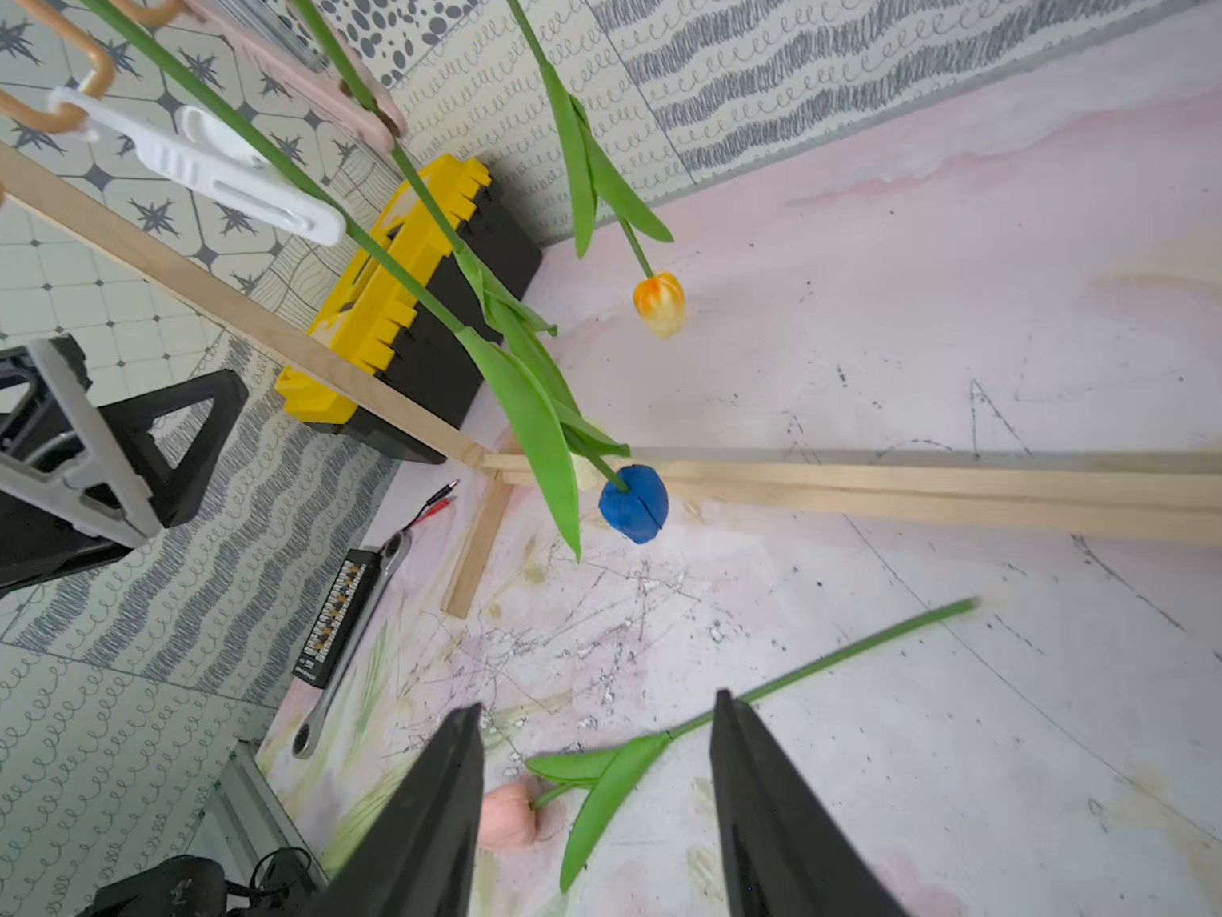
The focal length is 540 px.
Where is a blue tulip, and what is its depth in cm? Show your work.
Position in the image: (632, 511)
Opposite edges: (613, 527), (661, 479)
Size in pixels = √((661 - 613)² + (527 - 479)²) = 68 px
True size ≈ 3.5 cm
Depth = focal length × true size / size in pixels = 540 × 3.5 / 68 = 27.8 cm
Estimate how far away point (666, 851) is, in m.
0.302
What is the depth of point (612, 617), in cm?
40.2
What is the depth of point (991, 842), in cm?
22.6
